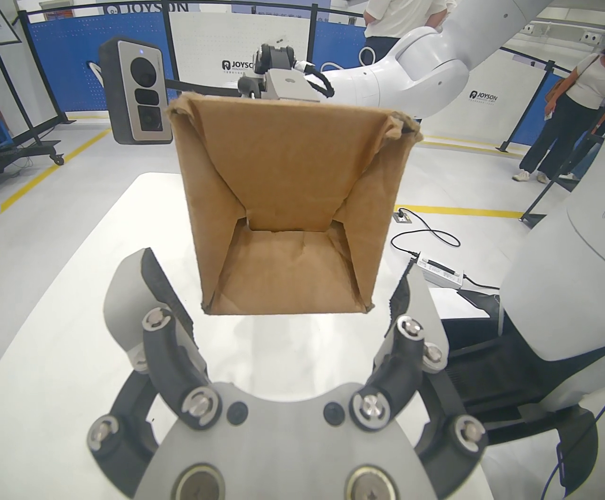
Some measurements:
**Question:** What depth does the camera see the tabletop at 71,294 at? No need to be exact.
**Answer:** 13 inches

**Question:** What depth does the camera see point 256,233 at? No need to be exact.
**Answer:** 4 inches

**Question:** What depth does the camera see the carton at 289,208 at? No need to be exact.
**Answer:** 4 inches

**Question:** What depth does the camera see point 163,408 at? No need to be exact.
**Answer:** 10 inches

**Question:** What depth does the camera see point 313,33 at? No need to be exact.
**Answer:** 84 inches

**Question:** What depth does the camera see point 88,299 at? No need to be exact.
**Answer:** 13 inches

